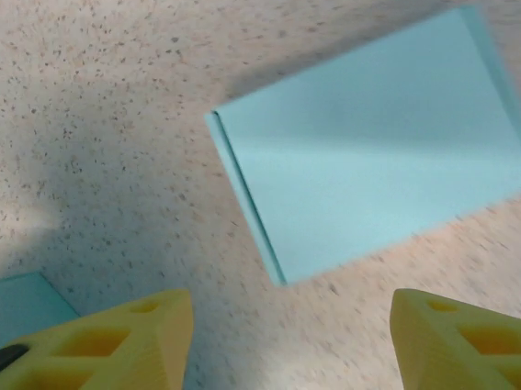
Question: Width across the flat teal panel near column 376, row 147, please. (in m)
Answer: About 0.100 meters.

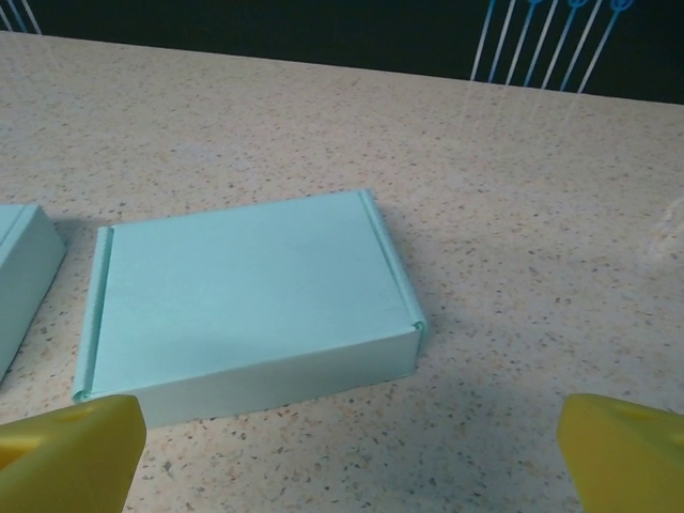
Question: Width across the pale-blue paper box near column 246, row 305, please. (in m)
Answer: About 0.152 meters.

